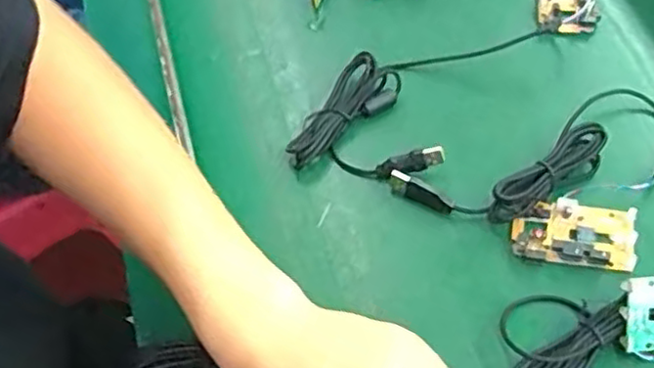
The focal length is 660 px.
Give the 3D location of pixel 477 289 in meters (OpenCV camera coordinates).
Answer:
(0.098, 0.068, 0.415)

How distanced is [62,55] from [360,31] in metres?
0.238

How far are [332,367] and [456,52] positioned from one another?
1.005 ft

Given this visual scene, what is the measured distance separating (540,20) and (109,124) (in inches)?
13.82

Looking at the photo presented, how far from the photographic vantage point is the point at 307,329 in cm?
34.0

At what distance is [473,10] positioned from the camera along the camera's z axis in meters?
0.559

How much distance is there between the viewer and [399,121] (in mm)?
499

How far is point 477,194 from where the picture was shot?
0.452 meters

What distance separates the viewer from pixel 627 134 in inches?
18.63

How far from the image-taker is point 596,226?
429 mm

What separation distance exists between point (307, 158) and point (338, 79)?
72 millimetres

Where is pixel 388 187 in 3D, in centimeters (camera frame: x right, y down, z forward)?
(4.5, 0.4, 46.5)

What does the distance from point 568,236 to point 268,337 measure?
0.219m

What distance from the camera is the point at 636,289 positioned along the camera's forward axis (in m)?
0.369

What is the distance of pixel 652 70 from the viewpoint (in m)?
0.502

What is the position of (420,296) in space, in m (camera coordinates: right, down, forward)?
(0.062, 0.073, 0.418)

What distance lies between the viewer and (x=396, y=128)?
0.495 m
